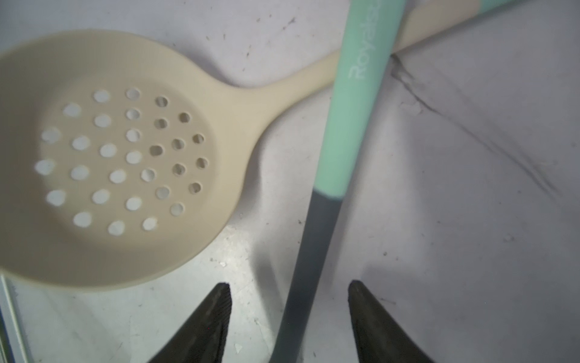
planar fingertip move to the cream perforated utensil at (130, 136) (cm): 7.8 left and 6.0 up
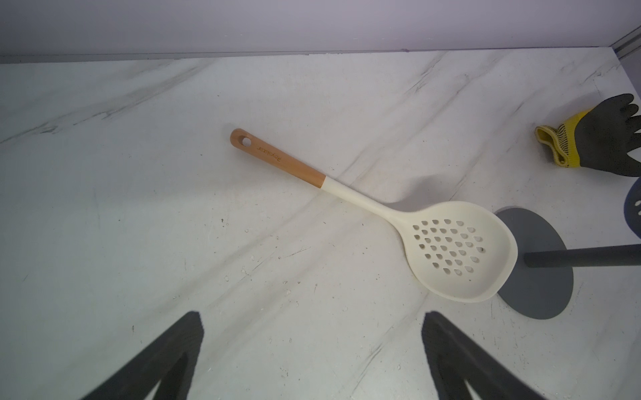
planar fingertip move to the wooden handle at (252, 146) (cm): 7.5 left and 1.7 up
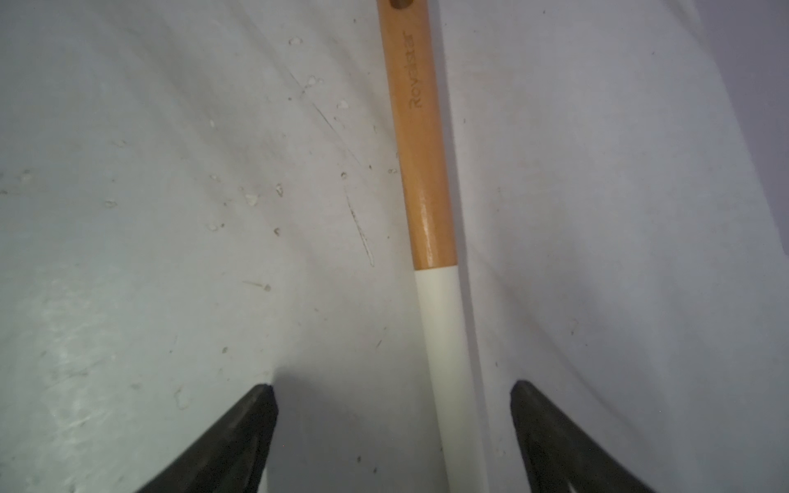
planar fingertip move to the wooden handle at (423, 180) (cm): 1.2 right and 5.9 up
